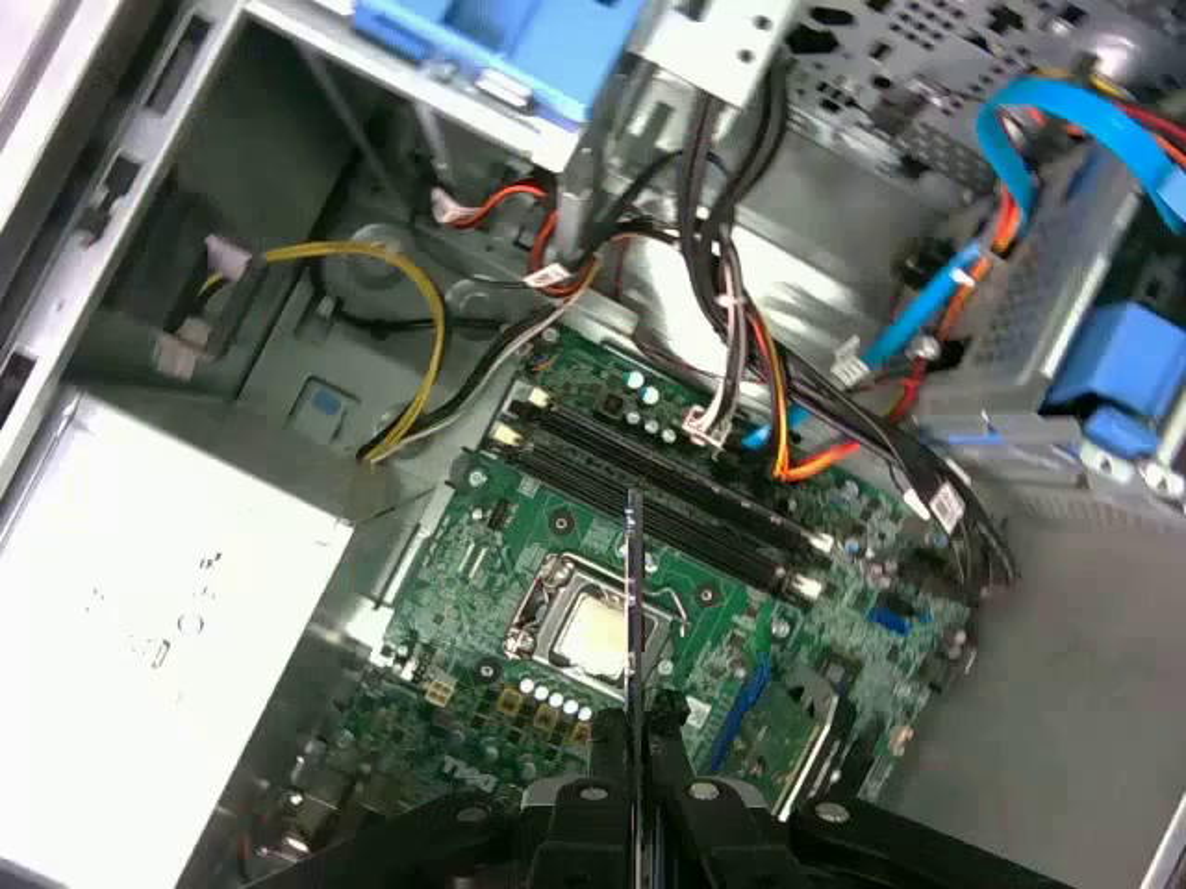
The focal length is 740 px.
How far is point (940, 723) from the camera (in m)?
0.343
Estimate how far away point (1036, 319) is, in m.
0.232
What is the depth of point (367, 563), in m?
0.269
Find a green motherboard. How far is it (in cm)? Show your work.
Location: (812, 602)
Endpoints: (427, 543), (885, 783)
Apparent size = sqrt((885 - 427)^2 + (783 - 543)^2) = 517 px
Actual size: about 25.3 cm
Depth = focal length * actual size / apparent size = 740 * 25.3 / 517 = 36.2 cm
